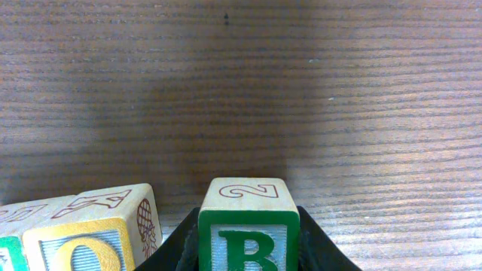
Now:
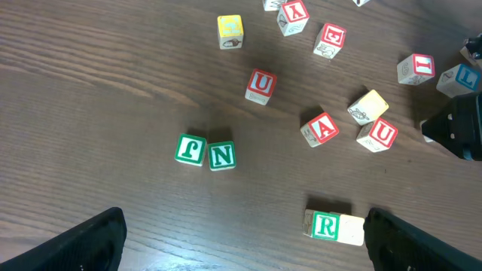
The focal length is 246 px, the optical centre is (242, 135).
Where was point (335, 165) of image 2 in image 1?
[41, 35]
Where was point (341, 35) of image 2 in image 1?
out of view
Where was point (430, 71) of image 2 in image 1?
out of view
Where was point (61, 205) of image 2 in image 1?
out of view
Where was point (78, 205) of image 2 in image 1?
out of view
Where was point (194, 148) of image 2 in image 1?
out of view
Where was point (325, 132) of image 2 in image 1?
out of view
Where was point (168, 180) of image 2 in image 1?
out of view
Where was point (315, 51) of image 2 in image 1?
out of view
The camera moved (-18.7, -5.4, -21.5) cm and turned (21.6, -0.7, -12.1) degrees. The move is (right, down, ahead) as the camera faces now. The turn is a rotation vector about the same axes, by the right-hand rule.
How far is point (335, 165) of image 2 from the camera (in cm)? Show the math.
In image 1: (41, 35)
Lens distortion: small
Without the rotation = (41, 35) rotated by (-21.6, 0.7, 12.1) degrees = (79, 98)
Shift in x = 79 − 335 = -256 px
Pixels from centre = 79 − 242 = -163 px
Depth = (focal length × move right − pixels from centre × move ahead) / shift = (246 × (-18.7) − (-163) × (-21.5)) / (-256) = (-4600.2 − 3504.5) / (-256) = -8104.7 / (-256) = 31.7 cm
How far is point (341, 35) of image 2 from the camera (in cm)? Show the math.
In image 1: out of view, so can't triangulate
Depth ≈ 32.0 cm
